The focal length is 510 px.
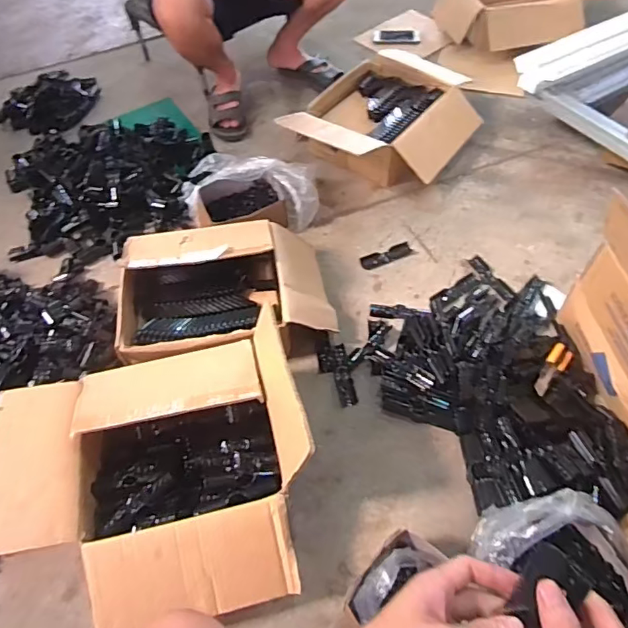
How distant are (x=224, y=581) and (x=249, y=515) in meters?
0.09

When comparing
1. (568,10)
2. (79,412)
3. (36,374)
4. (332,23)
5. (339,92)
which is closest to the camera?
(79,412)

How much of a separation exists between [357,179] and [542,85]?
1.697 ft

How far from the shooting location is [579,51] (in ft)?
4.24

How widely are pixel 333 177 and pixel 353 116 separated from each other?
6.75 inches

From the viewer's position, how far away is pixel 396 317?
1111mm

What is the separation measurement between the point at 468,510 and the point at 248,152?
1045 mm

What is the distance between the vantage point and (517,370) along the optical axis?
975 millimetres

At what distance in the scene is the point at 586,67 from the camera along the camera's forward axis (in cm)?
130.2

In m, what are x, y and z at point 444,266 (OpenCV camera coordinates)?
(0.297, -0.111, 1.195)

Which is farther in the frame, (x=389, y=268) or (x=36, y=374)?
(x=389, y=268)

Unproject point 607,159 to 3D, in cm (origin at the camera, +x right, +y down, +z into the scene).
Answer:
(75.8, -40.2, 136.0)

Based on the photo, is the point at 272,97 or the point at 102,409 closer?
the point at 102,409

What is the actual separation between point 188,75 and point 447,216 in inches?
40.31

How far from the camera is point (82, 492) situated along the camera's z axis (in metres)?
0.79

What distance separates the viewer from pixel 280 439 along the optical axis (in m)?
0.76

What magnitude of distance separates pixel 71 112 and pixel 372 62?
0.94 meters

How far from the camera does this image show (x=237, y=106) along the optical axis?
1.50m

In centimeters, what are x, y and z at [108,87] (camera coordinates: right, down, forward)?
(-68.7, -75.6, 163.5)

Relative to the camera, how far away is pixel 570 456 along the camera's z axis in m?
0.90

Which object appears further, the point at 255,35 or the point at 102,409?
the point at 255,35

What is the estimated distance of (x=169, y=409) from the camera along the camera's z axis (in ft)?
2.75

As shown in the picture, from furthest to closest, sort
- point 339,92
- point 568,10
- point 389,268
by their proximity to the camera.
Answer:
point 568,10, point 339,92, point 389,268
